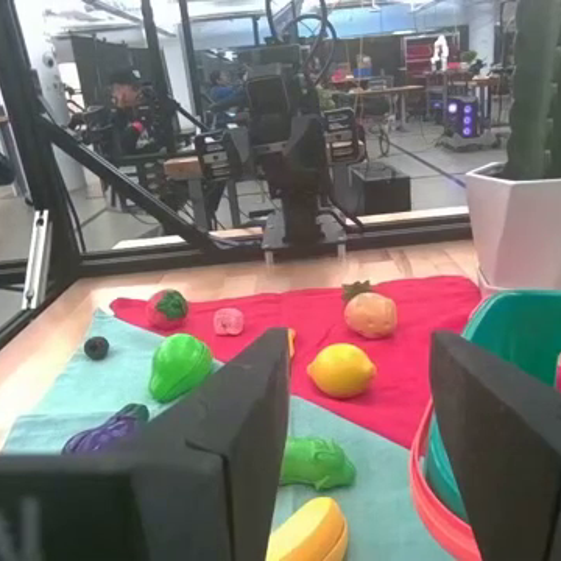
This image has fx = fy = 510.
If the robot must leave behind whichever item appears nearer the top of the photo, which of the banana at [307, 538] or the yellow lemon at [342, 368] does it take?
The banana
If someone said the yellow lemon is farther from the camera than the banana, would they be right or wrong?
Right
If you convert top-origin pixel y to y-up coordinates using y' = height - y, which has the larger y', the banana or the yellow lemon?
The yellow lemon
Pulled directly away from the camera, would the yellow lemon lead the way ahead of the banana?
Yes
